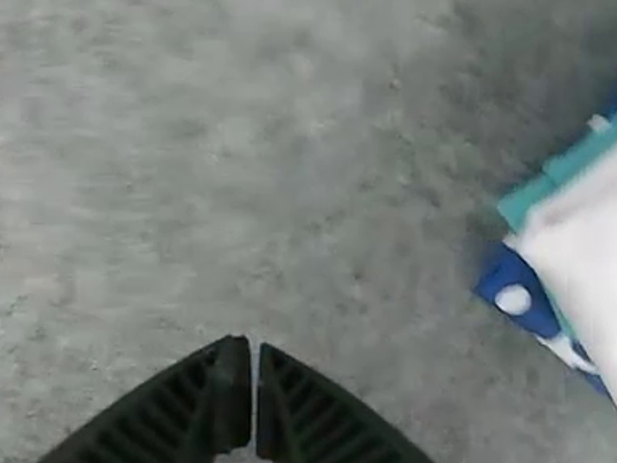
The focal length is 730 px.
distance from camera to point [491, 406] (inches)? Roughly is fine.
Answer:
11 inches, roughly.
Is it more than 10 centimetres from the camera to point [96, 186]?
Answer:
Yes
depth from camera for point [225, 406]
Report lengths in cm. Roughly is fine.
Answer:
Its depth is about 12 centimetres.
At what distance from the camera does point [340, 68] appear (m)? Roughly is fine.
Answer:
The camera is 0.24 metres from point [340, 68].
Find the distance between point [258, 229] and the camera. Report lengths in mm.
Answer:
249 millimetres.
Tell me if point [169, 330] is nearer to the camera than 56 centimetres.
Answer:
Yes
